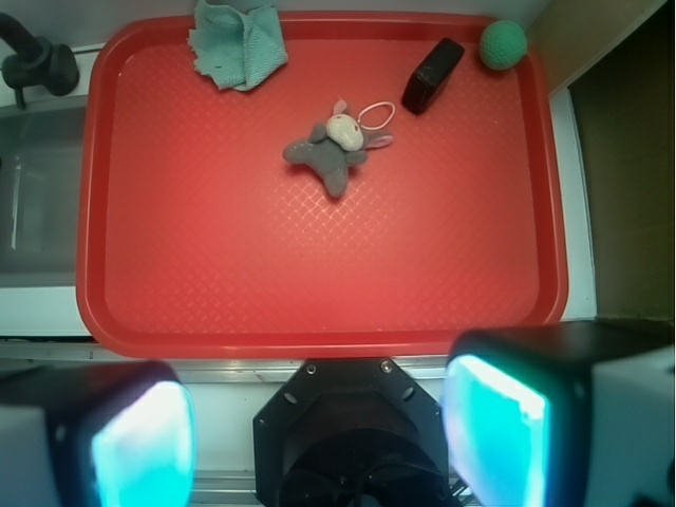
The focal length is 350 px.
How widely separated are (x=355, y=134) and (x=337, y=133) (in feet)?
0.047

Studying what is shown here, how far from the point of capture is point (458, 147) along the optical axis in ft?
1.011

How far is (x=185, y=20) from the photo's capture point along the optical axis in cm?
30.0

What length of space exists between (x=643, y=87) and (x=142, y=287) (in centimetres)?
43.3

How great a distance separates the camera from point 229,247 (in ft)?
0.966

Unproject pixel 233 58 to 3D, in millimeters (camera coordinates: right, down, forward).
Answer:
(-78, -178, 303)

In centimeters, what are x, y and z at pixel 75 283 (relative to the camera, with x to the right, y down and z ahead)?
(-21.2, 2.2, 28.9)

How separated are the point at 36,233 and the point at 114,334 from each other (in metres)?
0.121

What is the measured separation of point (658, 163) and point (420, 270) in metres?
0.197

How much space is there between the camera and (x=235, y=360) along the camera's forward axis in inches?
11.22

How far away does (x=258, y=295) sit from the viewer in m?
0.291

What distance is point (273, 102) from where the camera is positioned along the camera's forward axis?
0.308m

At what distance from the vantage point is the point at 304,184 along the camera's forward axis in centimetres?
30.1

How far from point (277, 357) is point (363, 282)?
93mm

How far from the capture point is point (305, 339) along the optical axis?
0.280m

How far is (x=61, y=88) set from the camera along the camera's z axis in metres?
0.296

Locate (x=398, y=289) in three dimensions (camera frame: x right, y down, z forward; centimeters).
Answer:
(6.6, 2.6, 29.4)

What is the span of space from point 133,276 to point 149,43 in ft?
0.710
